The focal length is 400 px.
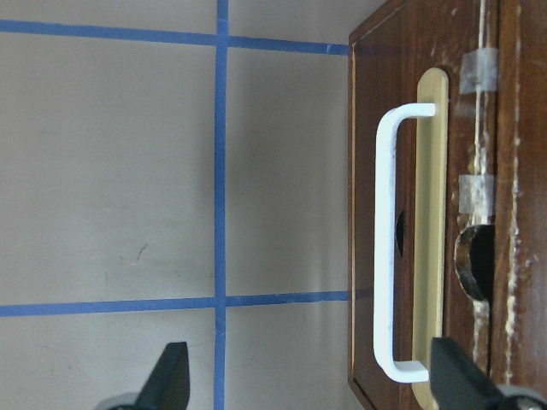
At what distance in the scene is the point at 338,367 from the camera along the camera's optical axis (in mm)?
410

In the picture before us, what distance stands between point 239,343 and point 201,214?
13.2 centimetres

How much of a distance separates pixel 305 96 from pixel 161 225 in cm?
18.2

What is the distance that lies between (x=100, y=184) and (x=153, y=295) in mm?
112

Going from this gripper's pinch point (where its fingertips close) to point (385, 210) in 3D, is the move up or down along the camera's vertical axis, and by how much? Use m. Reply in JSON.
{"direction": "up", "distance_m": 0.055}

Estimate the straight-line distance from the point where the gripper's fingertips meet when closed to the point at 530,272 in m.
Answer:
0.118

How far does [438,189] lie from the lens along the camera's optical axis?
9.04 inches

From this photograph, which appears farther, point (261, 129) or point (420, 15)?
point (261, 129)

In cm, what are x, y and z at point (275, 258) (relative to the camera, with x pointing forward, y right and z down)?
(38.7, 0.0, 5.1)

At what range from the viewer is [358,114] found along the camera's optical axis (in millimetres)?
366

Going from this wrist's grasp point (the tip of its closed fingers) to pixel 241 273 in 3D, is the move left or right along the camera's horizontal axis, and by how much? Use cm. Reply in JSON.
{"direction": "left", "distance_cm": 4.5}

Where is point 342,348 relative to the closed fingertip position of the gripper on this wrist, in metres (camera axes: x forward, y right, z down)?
(0.248, 0.056, 0.088)

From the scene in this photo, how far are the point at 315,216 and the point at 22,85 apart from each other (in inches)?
11.11

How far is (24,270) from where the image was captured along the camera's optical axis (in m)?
0.345

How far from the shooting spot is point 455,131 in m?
0.220

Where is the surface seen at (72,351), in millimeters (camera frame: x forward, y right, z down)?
(359, -184, 131)

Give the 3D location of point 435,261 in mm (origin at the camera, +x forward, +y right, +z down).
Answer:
(235, 95, 33)

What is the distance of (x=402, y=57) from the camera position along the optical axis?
27.9 cm

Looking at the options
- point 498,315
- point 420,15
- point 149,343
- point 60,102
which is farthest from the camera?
point 149,343

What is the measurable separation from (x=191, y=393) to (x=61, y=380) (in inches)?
4.67

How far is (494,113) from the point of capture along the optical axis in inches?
7.72

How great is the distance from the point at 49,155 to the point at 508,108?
1.119ft

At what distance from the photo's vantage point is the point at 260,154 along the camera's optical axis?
375 millimetres

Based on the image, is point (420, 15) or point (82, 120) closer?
point (420, 15)

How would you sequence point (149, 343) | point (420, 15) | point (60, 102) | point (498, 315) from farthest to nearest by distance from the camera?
1. point (149, 343)
2. point (60, 102)
3. point (420, 15)
4. point (498, 315)

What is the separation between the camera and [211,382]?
38.5 centimetres

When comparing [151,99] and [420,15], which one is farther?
[151,99]
